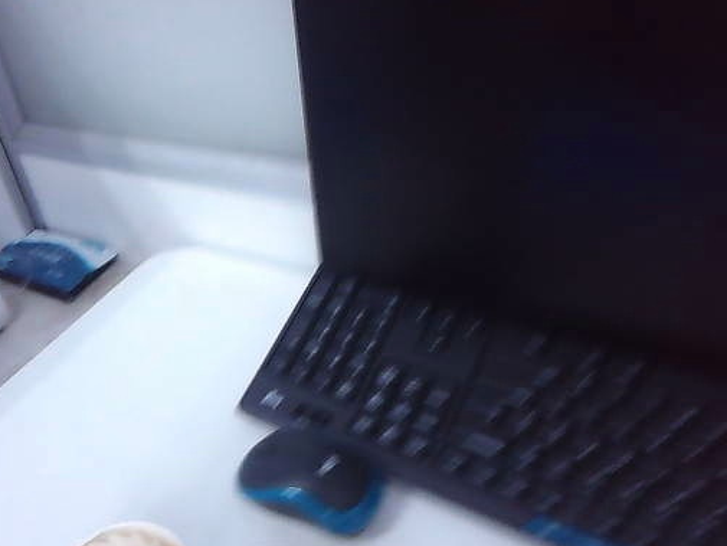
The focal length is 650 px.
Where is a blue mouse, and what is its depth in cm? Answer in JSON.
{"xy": [297, 473], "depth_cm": 40.9}
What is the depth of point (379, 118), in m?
0.402
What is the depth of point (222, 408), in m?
0.501
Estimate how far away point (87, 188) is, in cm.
72.2
